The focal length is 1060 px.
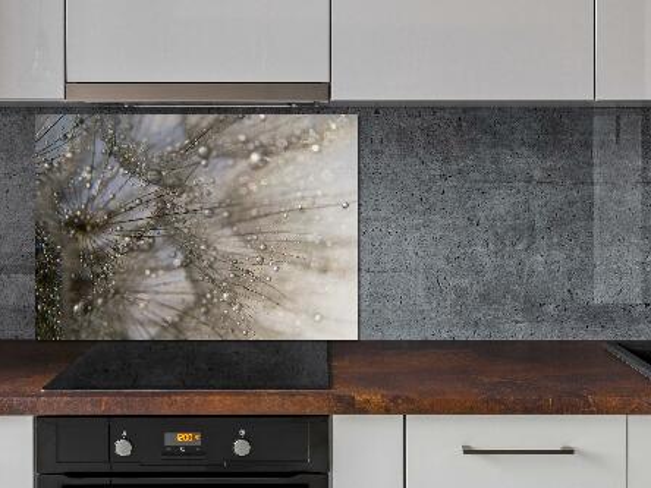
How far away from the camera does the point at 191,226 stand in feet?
8.14

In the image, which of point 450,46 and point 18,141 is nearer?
point 450,46

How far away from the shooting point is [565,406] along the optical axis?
6.00ft

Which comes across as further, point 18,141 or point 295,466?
point 18,141

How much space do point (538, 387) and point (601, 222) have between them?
708 millimetres

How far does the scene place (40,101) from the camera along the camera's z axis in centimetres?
216

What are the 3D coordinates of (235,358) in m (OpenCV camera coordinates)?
(-0.19, 0.24, 2.25)

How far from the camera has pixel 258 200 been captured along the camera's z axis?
247 centimetres

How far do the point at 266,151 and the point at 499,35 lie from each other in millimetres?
629

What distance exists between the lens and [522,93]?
2111 millimetres

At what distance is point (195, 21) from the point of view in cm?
211

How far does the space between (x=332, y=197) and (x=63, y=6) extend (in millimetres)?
734

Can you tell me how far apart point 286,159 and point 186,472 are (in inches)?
33.9

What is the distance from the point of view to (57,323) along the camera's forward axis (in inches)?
98.6

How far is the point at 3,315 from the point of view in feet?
8.26

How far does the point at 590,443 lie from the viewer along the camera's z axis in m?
1.85

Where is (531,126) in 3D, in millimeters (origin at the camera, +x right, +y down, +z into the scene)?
(480, -273, 2478)

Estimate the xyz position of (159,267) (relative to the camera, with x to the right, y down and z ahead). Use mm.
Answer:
(-388, 55, 2487)

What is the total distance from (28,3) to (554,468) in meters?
1.34

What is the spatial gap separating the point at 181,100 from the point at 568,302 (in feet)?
3.38
